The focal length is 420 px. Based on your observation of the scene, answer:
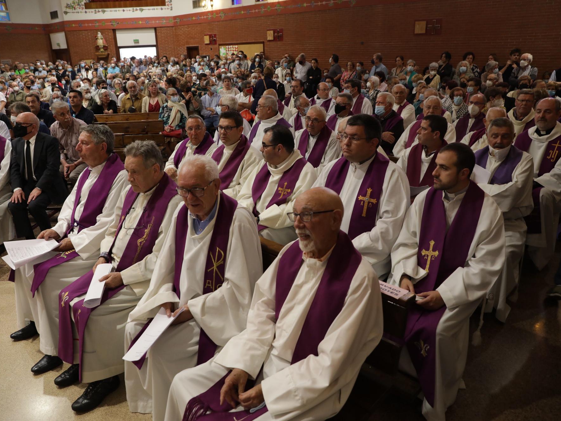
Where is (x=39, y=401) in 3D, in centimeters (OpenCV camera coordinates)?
(-172, 136, 299)

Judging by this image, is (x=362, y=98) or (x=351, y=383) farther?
(x=362, y=98)

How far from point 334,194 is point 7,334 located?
11.1ft

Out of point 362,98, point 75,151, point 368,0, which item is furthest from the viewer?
point 368,0

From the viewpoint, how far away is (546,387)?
2.96 m

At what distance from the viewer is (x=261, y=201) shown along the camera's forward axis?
14.1 feet

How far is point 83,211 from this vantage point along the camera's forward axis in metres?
3.83

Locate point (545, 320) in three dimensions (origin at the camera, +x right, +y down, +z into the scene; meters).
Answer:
(2.30, 0.96, 3.69)

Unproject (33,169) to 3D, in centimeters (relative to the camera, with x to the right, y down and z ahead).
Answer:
(-304, -51, 517)

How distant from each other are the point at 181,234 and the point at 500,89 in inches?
252

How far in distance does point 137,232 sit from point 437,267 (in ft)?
7.39

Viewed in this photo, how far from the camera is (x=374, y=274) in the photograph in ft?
6.86

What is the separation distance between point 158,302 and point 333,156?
11.4ft

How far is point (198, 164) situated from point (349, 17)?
15.8 m

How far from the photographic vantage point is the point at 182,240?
278 centimetres

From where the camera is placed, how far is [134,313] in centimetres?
270

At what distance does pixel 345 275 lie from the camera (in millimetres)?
2087

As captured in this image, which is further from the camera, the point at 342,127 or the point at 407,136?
the point at 407,136

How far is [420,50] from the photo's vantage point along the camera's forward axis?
14.3 meters

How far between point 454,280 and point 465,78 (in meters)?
9.74

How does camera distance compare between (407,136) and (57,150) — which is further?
(407,136)

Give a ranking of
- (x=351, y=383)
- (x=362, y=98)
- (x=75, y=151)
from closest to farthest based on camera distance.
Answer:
(x=351, y=383), (x=75, y=151), (x=362, y=98)

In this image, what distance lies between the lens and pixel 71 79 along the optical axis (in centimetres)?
2142
